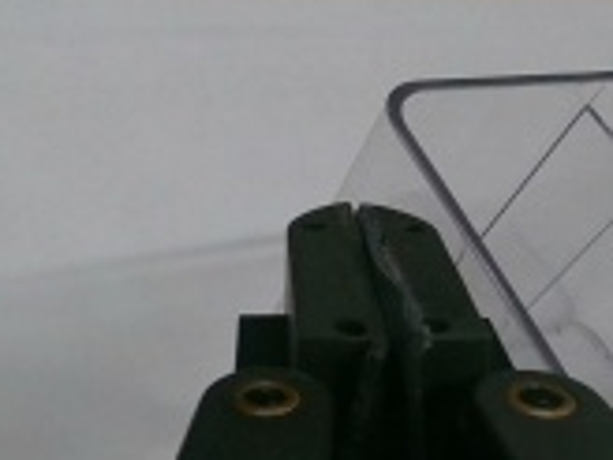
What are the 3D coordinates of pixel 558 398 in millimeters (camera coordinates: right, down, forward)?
(23, 16, 74)

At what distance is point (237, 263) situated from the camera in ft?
0.69

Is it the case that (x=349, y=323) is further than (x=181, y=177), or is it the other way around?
(x=181, y=177)

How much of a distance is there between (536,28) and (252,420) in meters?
0.30

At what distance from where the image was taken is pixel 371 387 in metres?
0.08

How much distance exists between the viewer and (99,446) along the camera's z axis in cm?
16.8

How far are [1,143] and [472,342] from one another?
163 mm

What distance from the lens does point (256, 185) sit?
0.754ft

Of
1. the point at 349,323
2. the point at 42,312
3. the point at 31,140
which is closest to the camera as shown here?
the point at 349,323

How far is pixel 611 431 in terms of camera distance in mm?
68

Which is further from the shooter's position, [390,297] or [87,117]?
[87,117]

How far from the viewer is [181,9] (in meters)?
0.27

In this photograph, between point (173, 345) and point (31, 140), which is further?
point (31, 140)

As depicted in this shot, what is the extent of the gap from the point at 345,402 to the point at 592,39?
307 mm

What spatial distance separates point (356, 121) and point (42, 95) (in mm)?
97

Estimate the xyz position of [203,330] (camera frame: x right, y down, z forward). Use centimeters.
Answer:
(-2.5, 2.4, 19.5)

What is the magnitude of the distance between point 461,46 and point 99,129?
0.15 m

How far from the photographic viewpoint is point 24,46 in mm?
234

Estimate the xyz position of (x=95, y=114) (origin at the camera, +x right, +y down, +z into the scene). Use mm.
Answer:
(-59, -32, 227)

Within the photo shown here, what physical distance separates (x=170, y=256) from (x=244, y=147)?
0.05m

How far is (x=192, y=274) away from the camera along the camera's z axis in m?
0.20

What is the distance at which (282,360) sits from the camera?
0.09m

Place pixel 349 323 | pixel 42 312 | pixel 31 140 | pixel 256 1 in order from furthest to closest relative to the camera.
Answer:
pixel 256 1 → pixel 31 140 → pixel 42 312 → pixel 349 323
